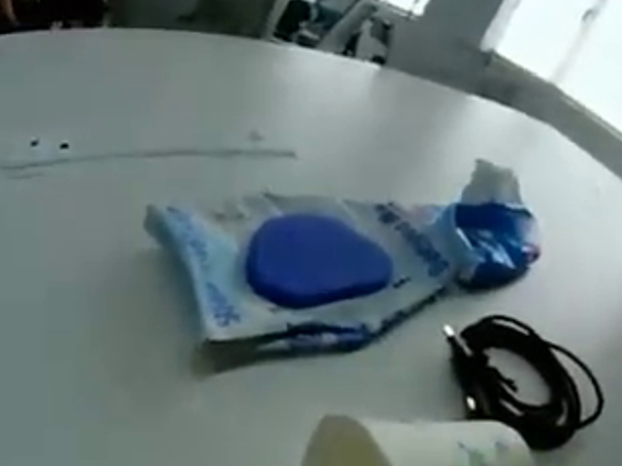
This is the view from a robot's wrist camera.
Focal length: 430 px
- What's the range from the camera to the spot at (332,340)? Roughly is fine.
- 24 centimeters.
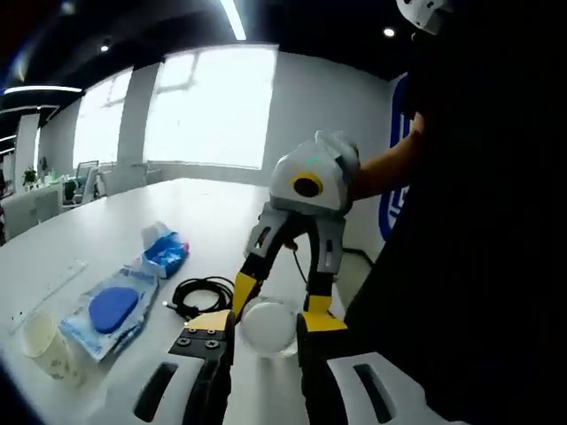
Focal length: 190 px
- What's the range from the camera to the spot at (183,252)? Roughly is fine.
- 40 centimeters.
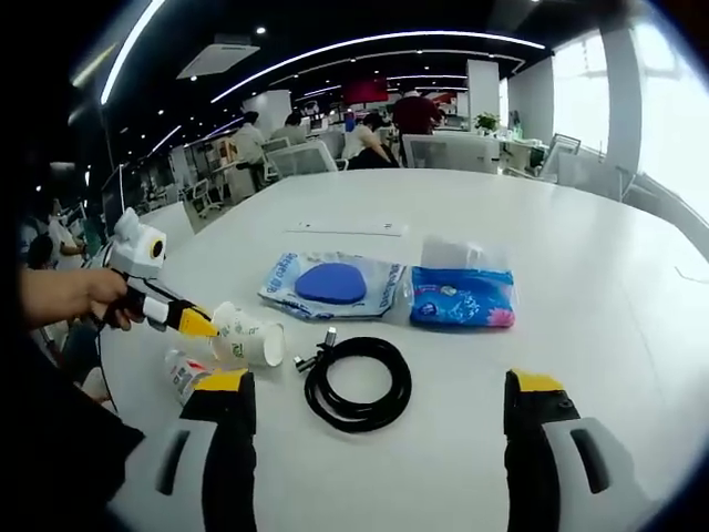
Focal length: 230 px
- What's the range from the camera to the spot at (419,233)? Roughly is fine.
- 48 centimeters.
